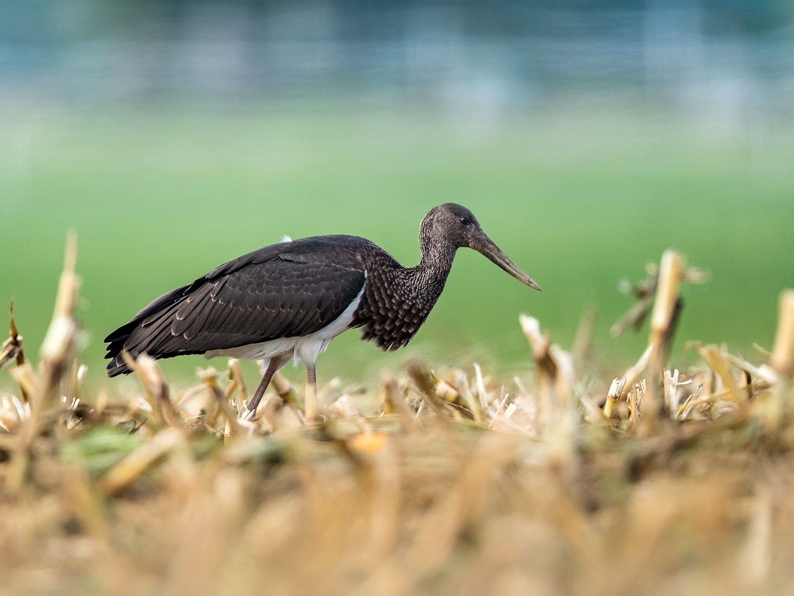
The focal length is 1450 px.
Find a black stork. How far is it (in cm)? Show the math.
Position in the image: (305, 298)
Opposite edges: (108, 349), (499, 250)
Span in the image = √((499 - 108)² + (349 - 250)²) = 403 px
True span ≈ 74.0 cm
Distance from the camera = focal length · true span / span in the image = 1450 · 74.0 / 403 = 266.3 cm
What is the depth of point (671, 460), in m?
1.54
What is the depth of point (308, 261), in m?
2.66
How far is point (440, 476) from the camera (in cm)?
152.2
